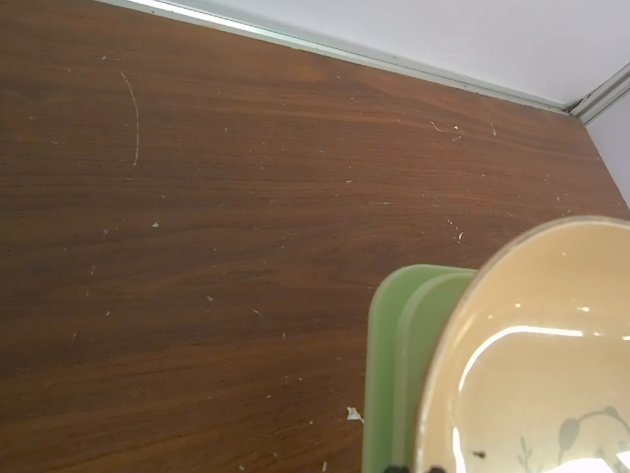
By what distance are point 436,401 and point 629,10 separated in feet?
2.083

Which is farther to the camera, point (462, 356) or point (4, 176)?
point (4, 176)

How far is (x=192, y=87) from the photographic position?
1.107ft

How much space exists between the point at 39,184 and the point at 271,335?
5.73 inches

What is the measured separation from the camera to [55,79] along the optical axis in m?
0.296

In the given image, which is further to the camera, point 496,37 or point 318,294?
point 496,37

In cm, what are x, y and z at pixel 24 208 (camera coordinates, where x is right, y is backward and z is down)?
(-14.4, -25.5, -1.4)

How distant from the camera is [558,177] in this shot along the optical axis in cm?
54.5

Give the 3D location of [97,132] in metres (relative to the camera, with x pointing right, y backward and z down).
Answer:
(-0.127, -0.291, -0.059)

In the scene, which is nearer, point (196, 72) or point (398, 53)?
point (196, 72)

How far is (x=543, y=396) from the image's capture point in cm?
12.7

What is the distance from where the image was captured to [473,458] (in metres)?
0.117

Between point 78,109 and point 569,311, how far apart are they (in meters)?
0.296

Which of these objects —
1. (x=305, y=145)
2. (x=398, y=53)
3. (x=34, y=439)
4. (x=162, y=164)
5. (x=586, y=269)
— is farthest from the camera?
(x=398, y=53)

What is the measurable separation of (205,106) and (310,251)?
0.419ft

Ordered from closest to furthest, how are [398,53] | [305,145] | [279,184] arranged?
[279,184] < [305,145] < [398,53]

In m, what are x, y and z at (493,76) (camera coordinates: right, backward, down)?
(0.257, -0.554, -0.214)

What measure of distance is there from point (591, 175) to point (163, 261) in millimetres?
643

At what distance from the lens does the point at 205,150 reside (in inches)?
12.48

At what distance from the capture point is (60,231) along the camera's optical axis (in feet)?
0.839

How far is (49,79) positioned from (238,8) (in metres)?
0.170

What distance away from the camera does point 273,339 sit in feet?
0.892

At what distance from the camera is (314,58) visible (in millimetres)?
417
